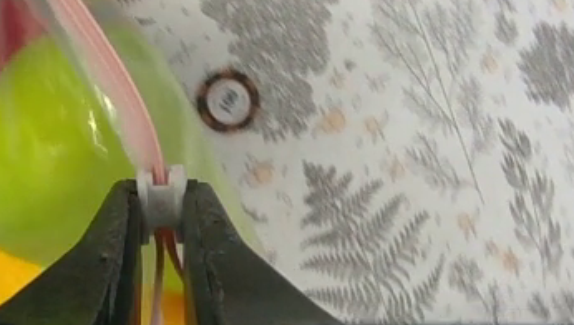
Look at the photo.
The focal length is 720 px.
(1) Is it pixel (463,169) or pixel (176,206) that's farther from the camera? Answer in a sentence.
Solution: Between pixel (463,169) and pixel (176,206), the one lying at greater depth is pixel (463,169).
(2) Length of the straight line joining pixel (342,135) and pixel (176,206)? Answer in a sentence.
Solution: A string stretched from pixel (342,135) to pixel (176,206) would measure 35.2 cm.
(3) Camera distance of pixel (350,186)? Tell me briefly.
Solution: The camera depth at pixel (350,186) is 47.1 cm.
(4) Now find how far pixel (375,181) is from pixel (350,186). Tell me briefly.
Solution: The distance of pixel (350,186) from pixel (375,181) is about 1.7 cm.
(5) What distance separates pixel (448,82) from the camera? Tell me briefly.
Solution: The camera depth at pixel (448,82) is 49.7 cm.
(6) How far are pixel (448,82) and pixel (382,128) from each other? Tell me briefly.
Solution: Pixel (448,82) and pixel (382,128) are 5.8 cm apart.
